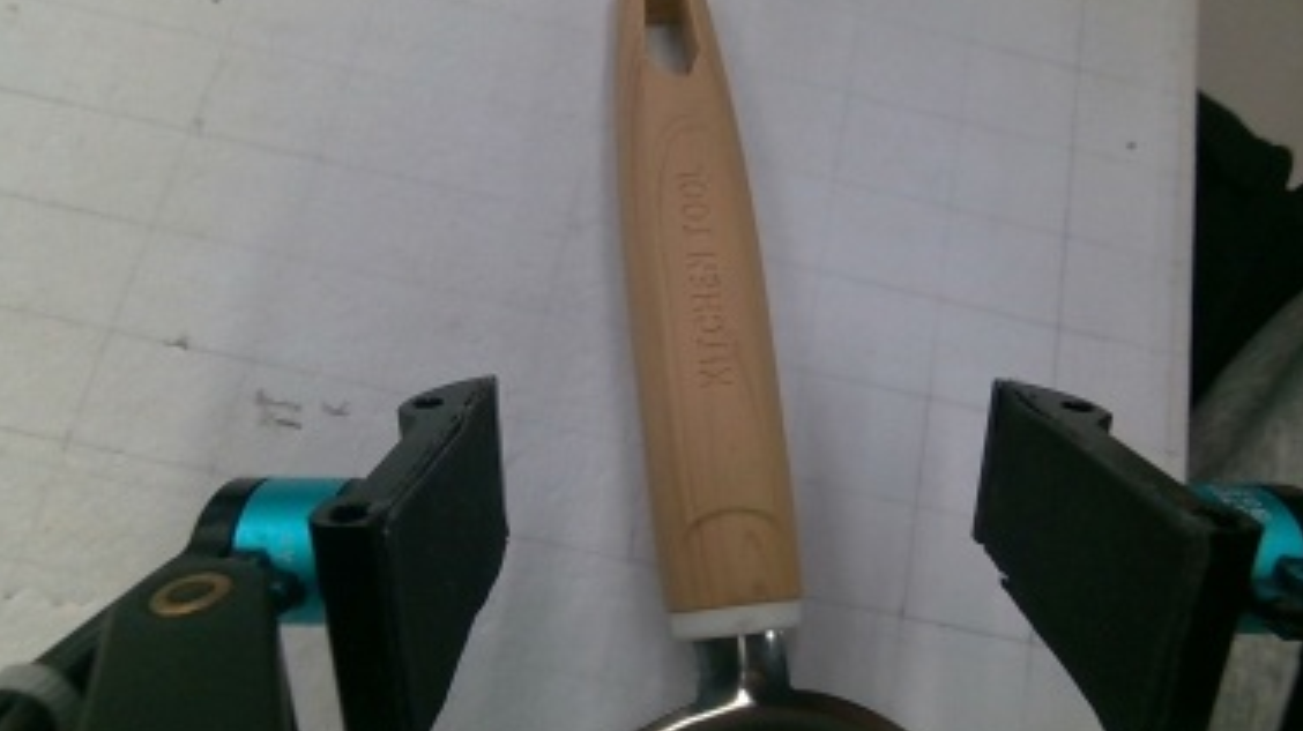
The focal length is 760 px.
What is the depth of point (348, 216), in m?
0.14
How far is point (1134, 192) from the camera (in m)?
0.15
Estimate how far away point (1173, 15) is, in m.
0.16
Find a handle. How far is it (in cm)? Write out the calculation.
Pixel: (691, 251)
Edge pixels: (632, 312), (762, 296)
Size in the image = sqrt((762 - 632)**2 + (312 - 296)**2) = 131 px
Real size ~ 2.1 cm
Depth = focal length * real size / size in the image = 760 * 2.1 / 131 = 12.2 cm
